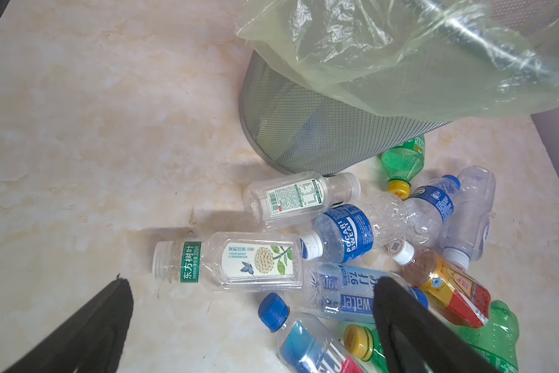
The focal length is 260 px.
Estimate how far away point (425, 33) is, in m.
0.132
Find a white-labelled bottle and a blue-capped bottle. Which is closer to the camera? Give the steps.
White-labelled bottle: pixel (285, 201), depth ≈ 31.3 cm
Blue-capped bottle: pixel (311, 352), depth ≈ 26.3 cm
Compare the depths: 26.3 < 31.3
Closer to the camera: blue-capped bottle
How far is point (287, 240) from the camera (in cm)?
29.1
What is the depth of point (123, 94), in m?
0.363
